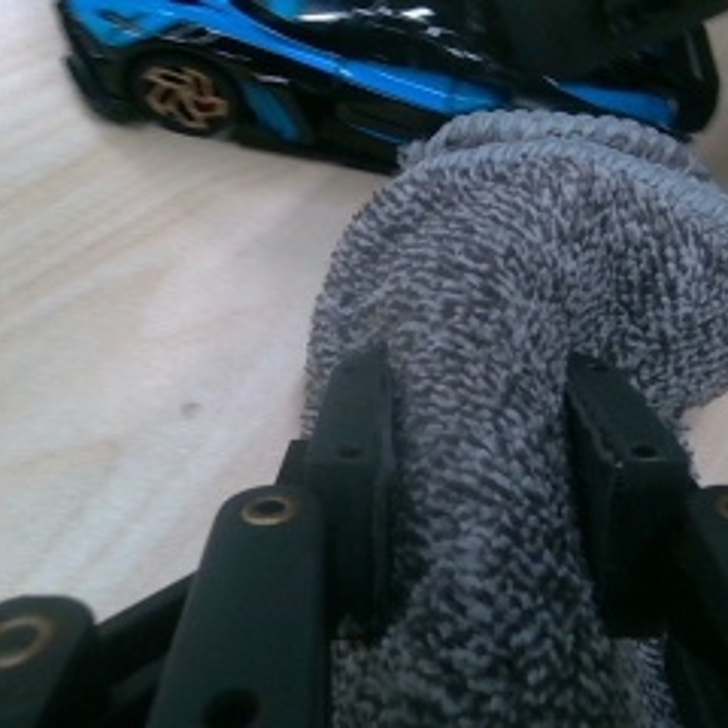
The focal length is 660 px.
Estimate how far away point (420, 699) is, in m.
0.064
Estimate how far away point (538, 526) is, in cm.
6.9
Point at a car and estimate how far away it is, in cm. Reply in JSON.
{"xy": [338, 77], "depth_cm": 13.8}
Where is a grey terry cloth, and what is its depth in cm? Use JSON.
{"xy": [550, 241], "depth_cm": 8.6}
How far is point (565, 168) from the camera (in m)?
0.090
